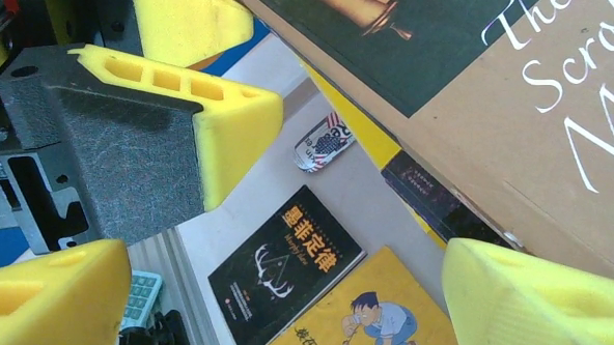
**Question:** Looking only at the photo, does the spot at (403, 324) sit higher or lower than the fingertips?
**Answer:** lower

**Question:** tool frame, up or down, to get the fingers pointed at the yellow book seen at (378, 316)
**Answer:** down

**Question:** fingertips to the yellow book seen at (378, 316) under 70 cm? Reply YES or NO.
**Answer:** YES

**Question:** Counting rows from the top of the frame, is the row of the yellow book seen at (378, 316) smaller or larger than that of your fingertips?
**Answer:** larger

